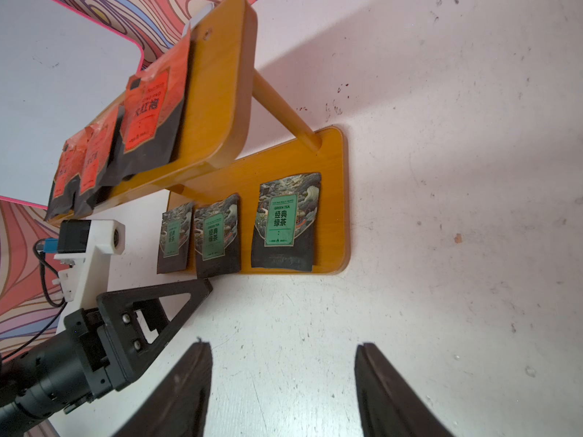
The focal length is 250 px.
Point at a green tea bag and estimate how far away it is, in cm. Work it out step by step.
Location: (288, 201)
Edges: (281, 268), (289, 176)
Apparent size = √((289 − 281)² + (268 − 176)²) = 92 px
Actual size ≈ 8.9 cm
Distance from the camera = focal length × actual size / apparent size = 250 × 8.9 / 92 = 24.2 cm
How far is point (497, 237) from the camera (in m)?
0.160
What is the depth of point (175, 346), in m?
0.315
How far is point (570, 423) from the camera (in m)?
0.126
